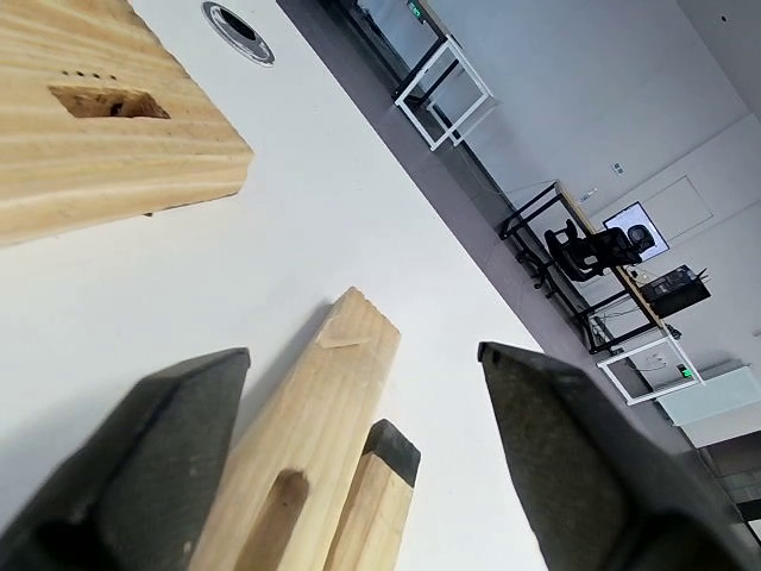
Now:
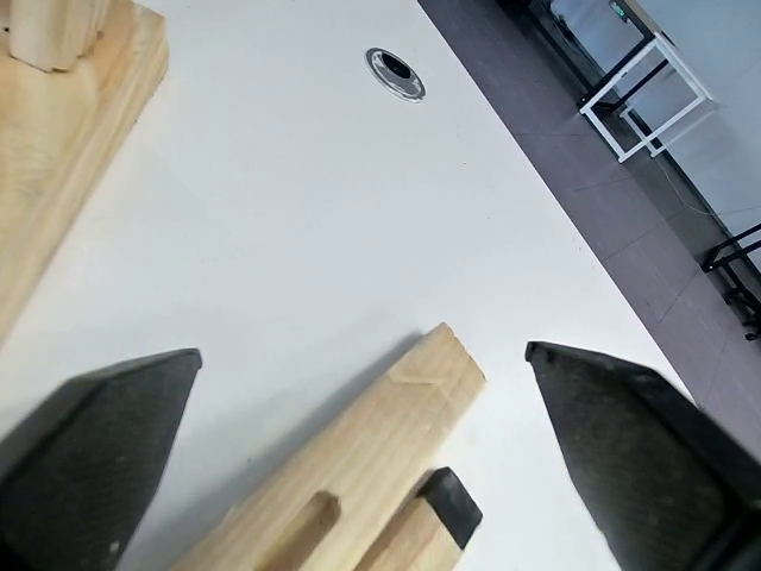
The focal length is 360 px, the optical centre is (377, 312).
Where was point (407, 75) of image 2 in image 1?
[251, 36]
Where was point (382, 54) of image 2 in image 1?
[220, 9]
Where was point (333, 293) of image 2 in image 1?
[230, 270]
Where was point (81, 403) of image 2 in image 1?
on the gripper
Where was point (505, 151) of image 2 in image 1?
[361, 127]
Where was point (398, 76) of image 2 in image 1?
[243, 36]
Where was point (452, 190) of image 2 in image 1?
[324, 162]
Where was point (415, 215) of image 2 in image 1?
[295, 186]
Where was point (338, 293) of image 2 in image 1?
[236, 270]
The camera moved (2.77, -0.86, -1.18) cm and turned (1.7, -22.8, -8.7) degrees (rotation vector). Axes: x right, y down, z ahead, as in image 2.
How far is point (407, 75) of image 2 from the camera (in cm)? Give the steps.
Match in image 1: (251, 36)
Lens distortion: small
Corrected for the turn = (251, 36) rotated by (-1.7, 22.8, 8.7) degrees = (439, 57)
Shift in x = 439 − 407 = 32 px
Pixels from centre = 439 − 377 = 62 px
Depth = (focal length × move right − pixels from centre × move ahead) ÷ shift = (360 × 2.77 − 62 × (-1.18)) ÷ 32 = (997.2 − (-73.16)) ÷ 32 = 1070.36 ÷ 32 = 33.4 cm
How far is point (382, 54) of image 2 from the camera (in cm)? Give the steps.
Match in image 1: (220, 9)
Lens distortion: small
Corrected for the turn = (220, 9) rotated by (-1.7, 22.8, 8.7) degrees = (415, 36)
Shift in x = 415 − 382 = 33 px
Pixels from centre = 415 − 377 = 38 px
Depth = (focal length × move right − pixels from centre × move ahead) ÷ shift = (360 × 2.77 − 38 × (-1.18)) ÷ 33 = (997.2 − (-44.84)) ÷ 33 = 1042.04 ÷ 33 = 31.6 cm
